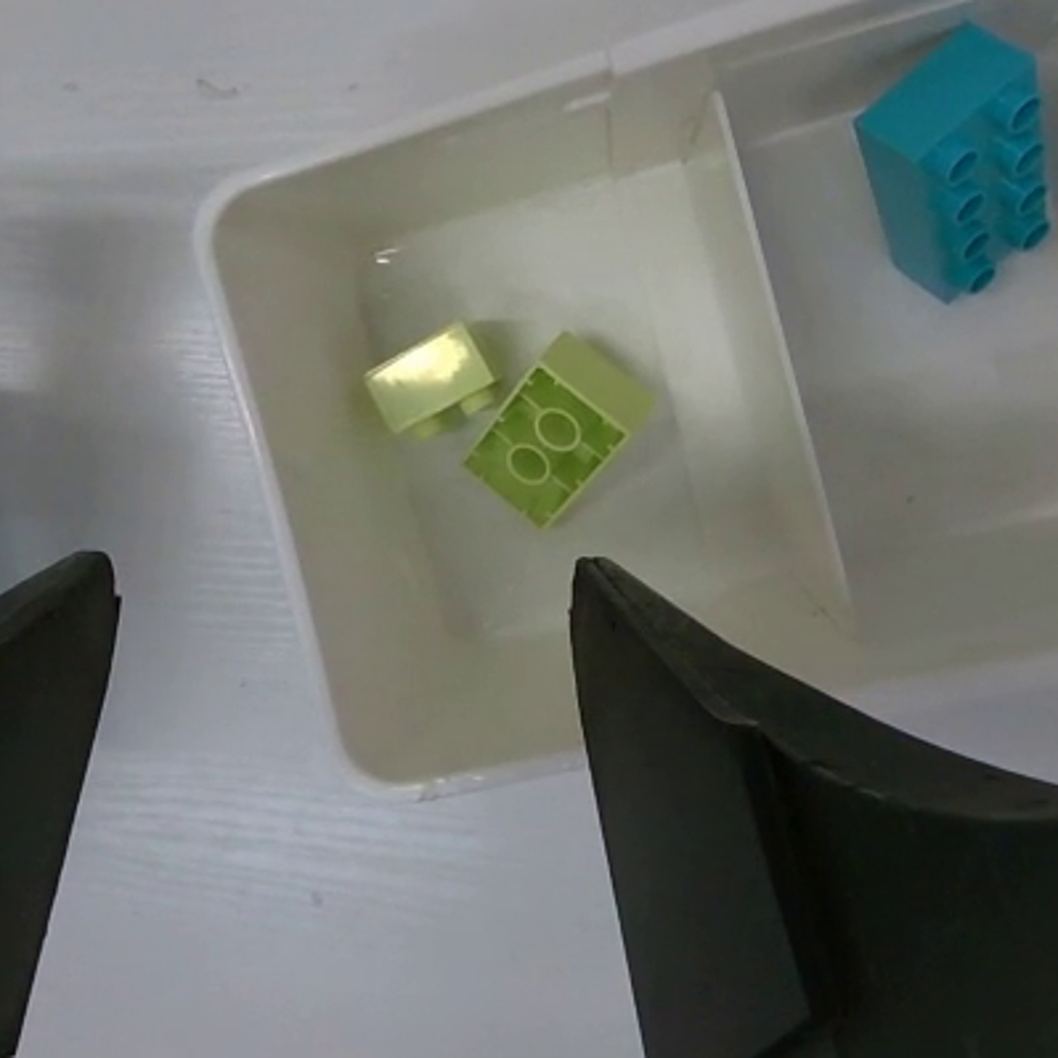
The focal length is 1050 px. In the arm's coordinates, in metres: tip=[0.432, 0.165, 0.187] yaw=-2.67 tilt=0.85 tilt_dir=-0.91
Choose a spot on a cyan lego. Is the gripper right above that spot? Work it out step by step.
Cyan lego: at (953, 141)
Going straight down, the gripper lands at: (478, 488)
Gap right in the image: about 0.109 m
Gap up in the image: about 0.082 m
Image right, in the arm's axes = (cos(yaw), sin(yaw)) = (cos(-2.67), sin(-2.67)) = (-0.891, -0.454)
Image up, in the arm's axes = (-sin(yaw), cos(yaw)) = (0.454, -0.891)
Move = gap right * image right + gap up * image up = 0.109 * (-0.891, -0.454) + 0.082 * (0.454, -0.891) = (-0.060, -0.123) m
Target = tip + move = (0.432, 0.165) + (-0.060, -0.123) = (0.372, 0.042) m
Distance to move = sqrt((-0.060)^2 + (-0.123)^2) = 0.137 m
Lined up (within 0.02 m)? 0.137 >= 0.02, so no
